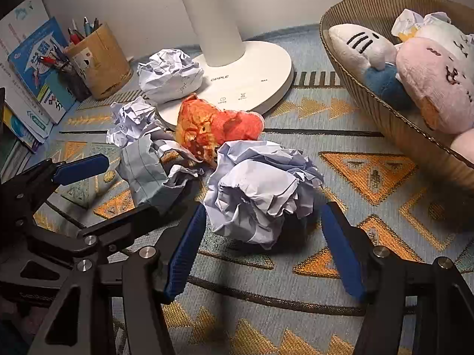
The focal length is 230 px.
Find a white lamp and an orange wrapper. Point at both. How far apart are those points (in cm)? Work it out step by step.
White lamp: pixel (250, 75), depth ≈ 22.8 cm
Orange wrapper: pixel (204, 127), depth ≈ 16.6 cm
Gap in the image plane ≈ 6.6 cm
Depth gap = 22.8 - 16.6 = 6.2 cm
Distance = √(gap in the image plane² + depth gap²) = √(6.6² + 6.2²) = 9.1 cm
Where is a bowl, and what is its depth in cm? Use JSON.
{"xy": [376, 11], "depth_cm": 19.9}
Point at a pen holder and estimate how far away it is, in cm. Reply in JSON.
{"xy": [98, 58], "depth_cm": 29.0}
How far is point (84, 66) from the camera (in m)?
0.285
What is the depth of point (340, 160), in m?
0.161
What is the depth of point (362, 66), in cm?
13.9
